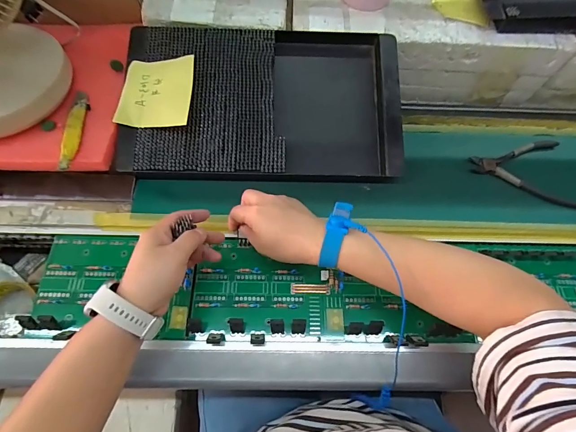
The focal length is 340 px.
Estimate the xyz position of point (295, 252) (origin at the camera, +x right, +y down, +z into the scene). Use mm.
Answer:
(8, 38, 346)

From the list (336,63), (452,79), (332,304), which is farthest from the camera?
(452,79)

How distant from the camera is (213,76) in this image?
1.523 feet

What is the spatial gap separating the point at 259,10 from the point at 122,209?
14.05 inches

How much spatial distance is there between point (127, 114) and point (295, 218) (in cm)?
27.4

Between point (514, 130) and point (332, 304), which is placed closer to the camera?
point (332, 304)

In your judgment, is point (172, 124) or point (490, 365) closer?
point (490, 365)

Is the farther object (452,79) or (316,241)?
(452,79)

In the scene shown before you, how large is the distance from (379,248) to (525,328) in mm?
131

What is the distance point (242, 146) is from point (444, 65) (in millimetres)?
370

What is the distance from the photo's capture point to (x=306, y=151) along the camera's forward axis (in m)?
0.463

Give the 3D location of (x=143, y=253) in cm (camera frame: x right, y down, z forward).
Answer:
(-13.7, 3.6, 32.1)

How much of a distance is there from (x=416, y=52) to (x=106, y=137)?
47.9 centimetres

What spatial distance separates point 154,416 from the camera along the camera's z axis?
539 millimetres

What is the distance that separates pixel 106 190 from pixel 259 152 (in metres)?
0.266

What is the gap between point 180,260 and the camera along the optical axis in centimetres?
32.4

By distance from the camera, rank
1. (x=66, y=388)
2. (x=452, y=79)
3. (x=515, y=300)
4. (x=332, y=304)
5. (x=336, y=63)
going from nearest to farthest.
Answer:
(x=66, y=388), (x=515, y=300), (x=332, y=304), (x=336, y=63), (x=452, y=79)

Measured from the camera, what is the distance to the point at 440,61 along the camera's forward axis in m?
0.549

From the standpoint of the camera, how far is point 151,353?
36.2 cm

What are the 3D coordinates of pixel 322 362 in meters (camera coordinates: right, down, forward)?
(0.038, 0.160, 0.366)

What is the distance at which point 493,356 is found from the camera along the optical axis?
285mm

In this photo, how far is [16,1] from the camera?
0.370 metres

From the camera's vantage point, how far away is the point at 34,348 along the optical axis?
14.15 inches
